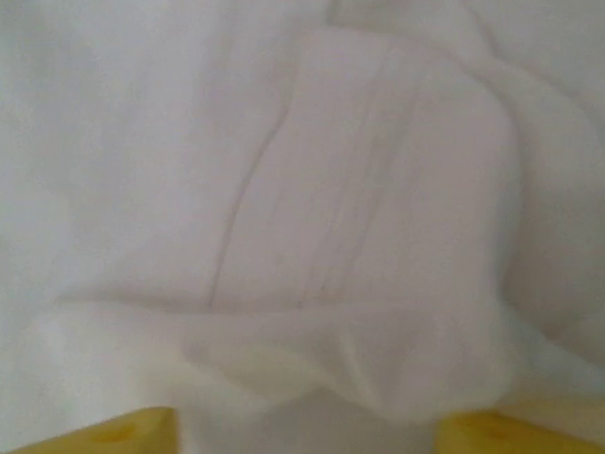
In this picture, how far from the camera is the spot at pixel (111, 104)?

About 14.4 centimetres from the camera.

What's the distance from my viewpoint to the spot at pixel (10, 323)?

Approximately 16.0 centimetres.

Which is nearer in depth, the spot at pixel (231, 231) or the spot at pixel (434, 233)?

The spot at pixel (434, 233) is the nearer one.

What's the depth of the spot at pixel (465, 159) in this frame?

It's roughly 9.9 centimetres from the lens.

How far off is the spot at pixel (343, 225) from whoever took this picture?

11.2 centimetres, roughly.

